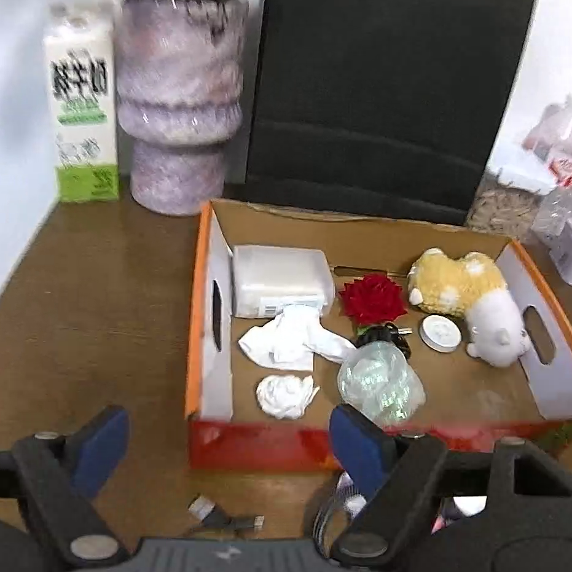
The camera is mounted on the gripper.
**Suppose the image is rotated 180 degrees. Which of the purple vase or the yellow-and-white plush toy would end up nearer the bottom edge?**
The purple vase.

**Does the right side of the frame lie nearer to the purple vase than the left side does?**
No.

**In standard image coordinates, is the x value of the yellow-and-white plush toy less than half the image width?**
No.

**Keeping the yellow-and-white plush toy visible while masking the purple vase, from which side of the image should a card slide in: right or left?**
Left.

